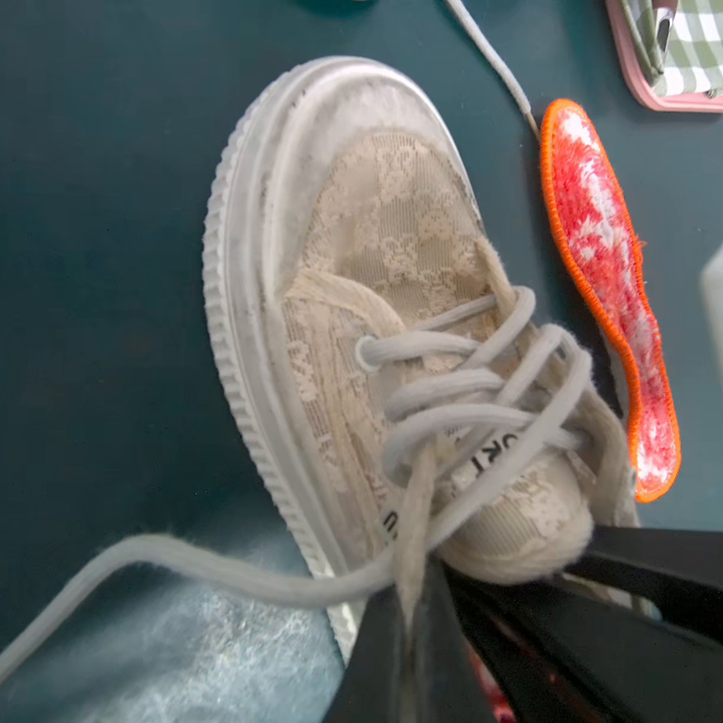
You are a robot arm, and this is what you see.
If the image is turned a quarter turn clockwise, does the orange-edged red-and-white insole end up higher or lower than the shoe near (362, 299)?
lower
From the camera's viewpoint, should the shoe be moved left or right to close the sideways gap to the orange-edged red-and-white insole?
right
